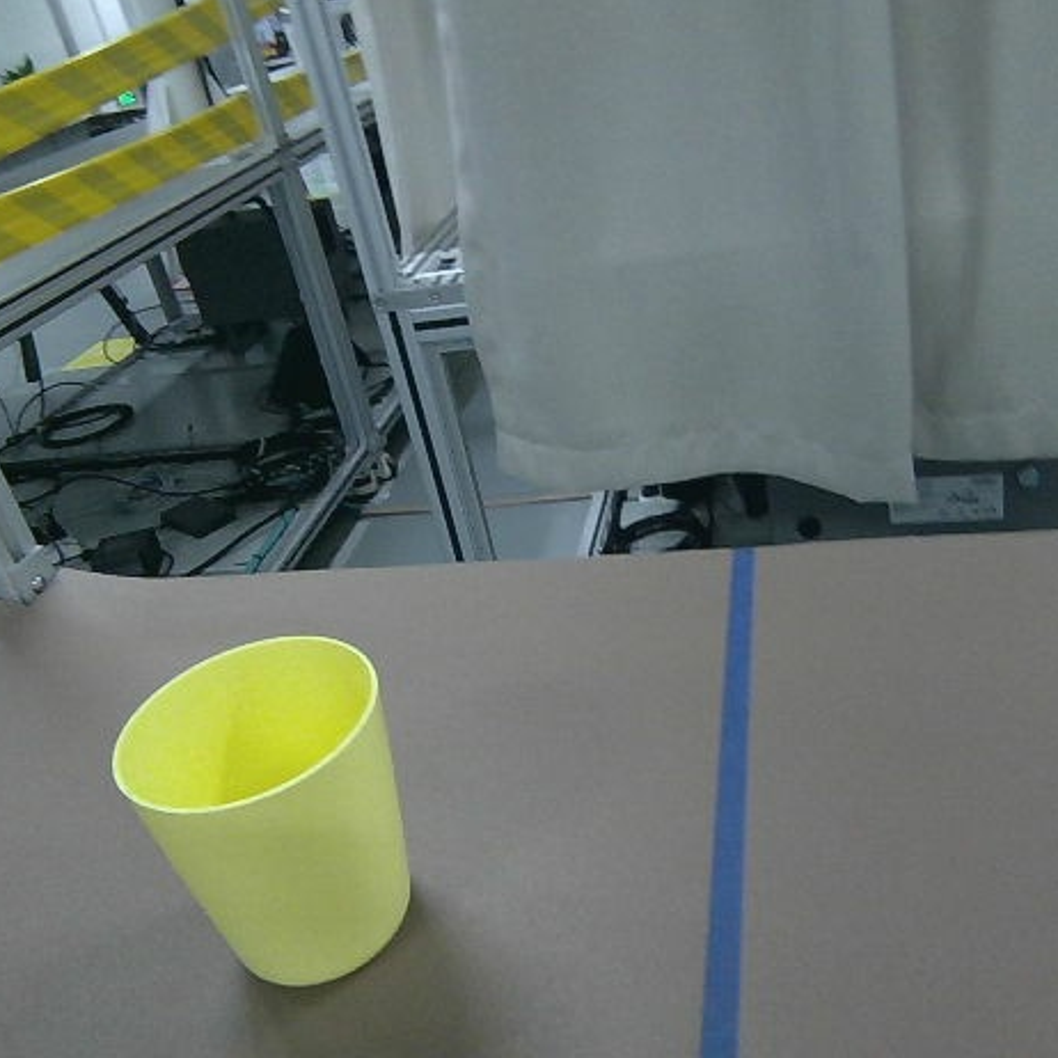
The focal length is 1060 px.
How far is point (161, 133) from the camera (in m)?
1.907
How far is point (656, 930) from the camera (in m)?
0.326
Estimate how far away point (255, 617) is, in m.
0.540
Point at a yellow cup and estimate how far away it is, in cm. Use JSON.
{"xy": [271, 807], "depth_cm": 28.2}
